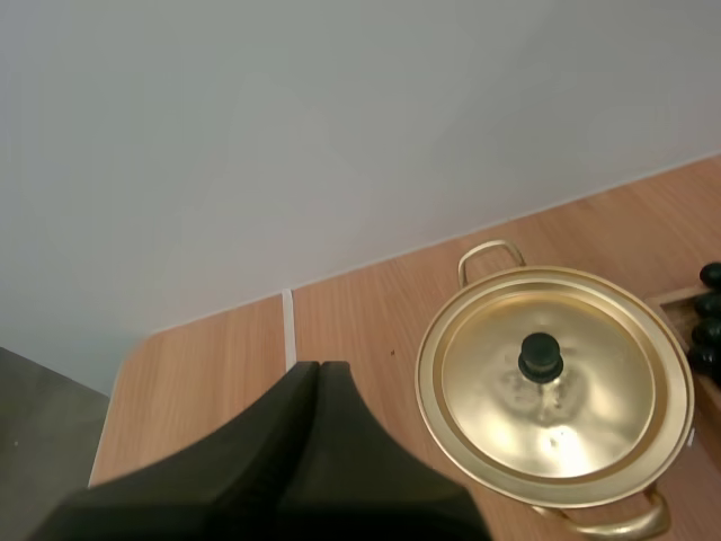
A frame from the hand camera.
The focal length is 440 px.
Q: To fill a windowsill from end to end, which would you need a smaller number of, the black knob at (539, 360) or the lid? Format: JSON
A: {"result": "the lid"}
Q: Which would less easily pass through a narrow gap, the black knob or the lid? Format: JSON
A: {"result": "the lid"}
Q: If I add a logo on one half, which half makes it overlap the black knob, left or right? Format: JSON
A: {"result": "right"}
